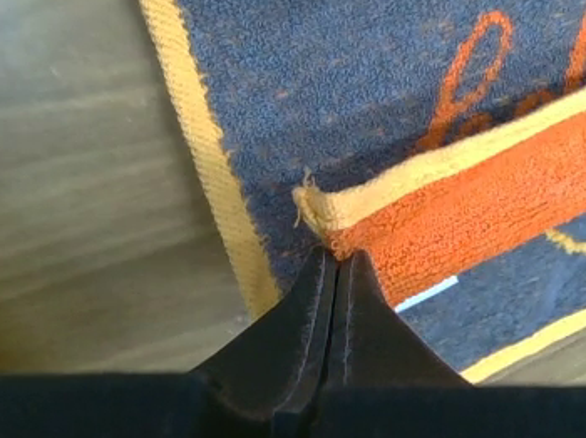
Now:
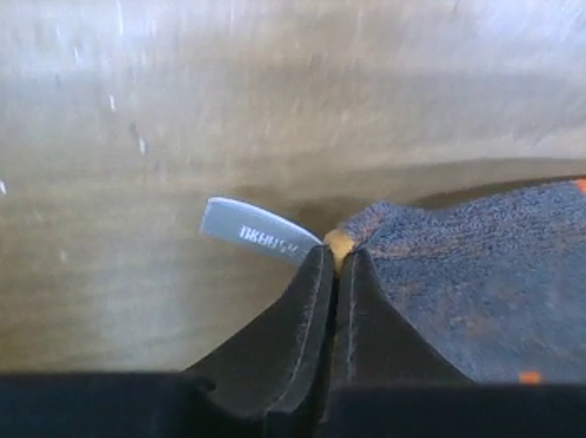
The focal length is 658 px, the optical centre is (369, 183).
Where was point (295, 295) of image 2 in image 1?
on the gripper
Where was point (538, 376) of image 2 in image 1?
[478, 4]
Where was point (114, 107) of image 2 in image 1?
out of view
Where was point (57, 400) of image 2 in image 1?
on the gripper
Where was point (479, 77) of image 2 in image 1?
out of view
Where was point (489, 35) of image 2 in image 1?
out of view
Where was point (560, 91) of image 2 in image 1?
out of view
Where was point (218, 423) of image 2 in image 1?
on the gripper
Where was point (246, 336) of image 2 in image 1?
on the gripper
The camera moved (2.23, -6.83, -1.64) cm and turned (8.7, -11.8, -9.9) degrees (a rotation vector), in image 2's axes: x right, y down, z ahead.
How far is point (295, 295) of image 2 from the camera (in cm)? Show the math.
Match in image 1: it moves with the camera, so can't triangulate
Depth ~ 11.3 cm
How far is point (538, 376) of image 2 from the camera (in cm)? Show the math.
Match in image 1: (478, 4)
Lens distortion: small
Corrected for the turn = (478, 4) rotated by (-8.7, 11.8, 9.9) degrees = (641, 134)
Parallax in y = 134 - 376 = -242 px
Pixels from centre = 134 - 183 = -49 px
Depth = (focal length * move down - pixels from centre * move ahead) / parallax = (658 * (-6.83) - (-49) * (-1.64)) / (-242) = (-4494.14 - 80.36) / (-242) = -4574.5 / (-242) = 18.9 cm
